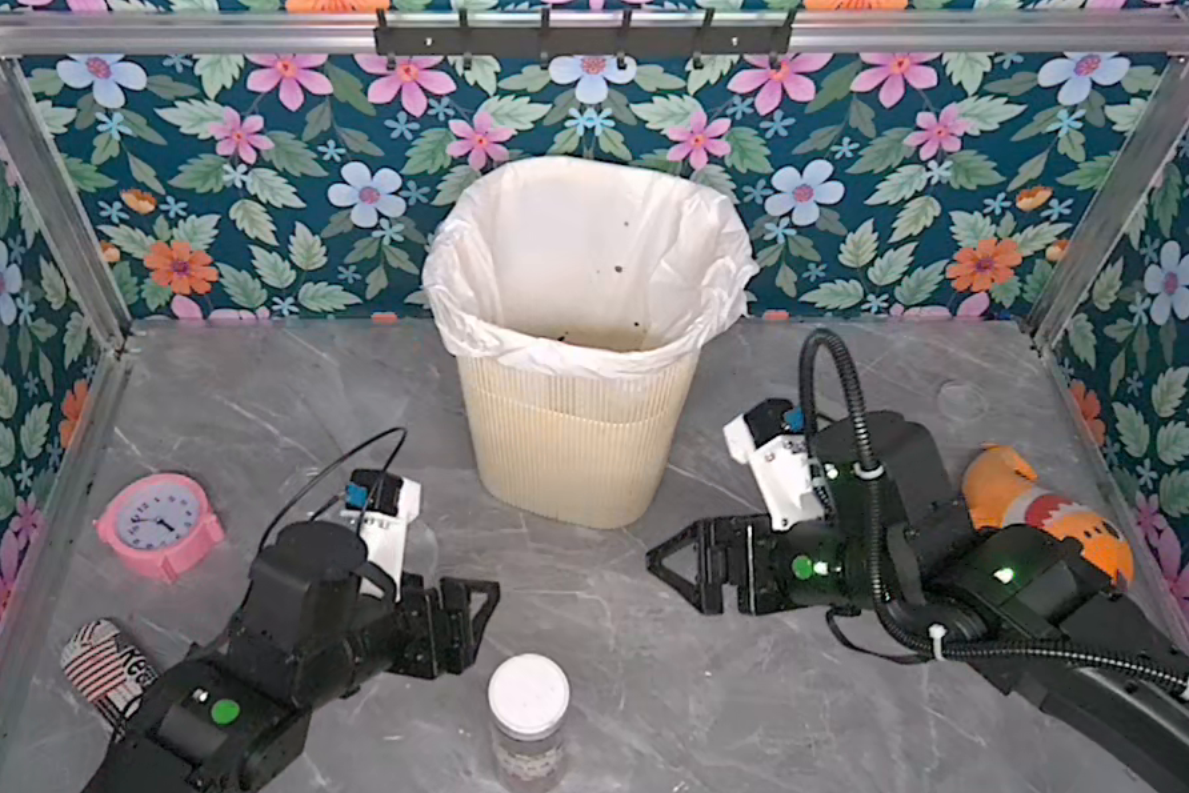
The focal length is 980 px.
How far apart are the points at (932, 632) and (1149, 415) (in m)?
0.724
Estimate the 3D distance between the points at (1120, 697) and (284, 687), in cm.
44.9
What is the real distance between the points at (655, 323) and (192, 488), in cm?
50.9
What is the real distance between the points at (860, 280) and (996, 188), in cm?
18.4
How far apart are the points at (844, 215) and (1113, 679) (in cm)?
75.8
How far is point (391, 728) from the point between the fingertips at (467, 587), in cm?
21.4
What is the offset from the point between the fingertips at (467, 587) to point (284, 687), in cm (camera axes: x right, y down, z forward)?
-9.6, 2.4, -19.8
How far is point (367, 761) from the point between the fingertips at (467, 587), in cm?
23.1
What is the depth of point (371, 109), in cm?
103.3
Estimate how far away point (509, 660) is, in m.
0.771
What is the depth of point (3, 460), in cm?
103.8
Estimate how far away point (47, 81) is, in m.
0.998
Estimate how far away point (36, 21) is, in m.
0.948
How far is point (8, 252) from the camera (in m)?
1.047
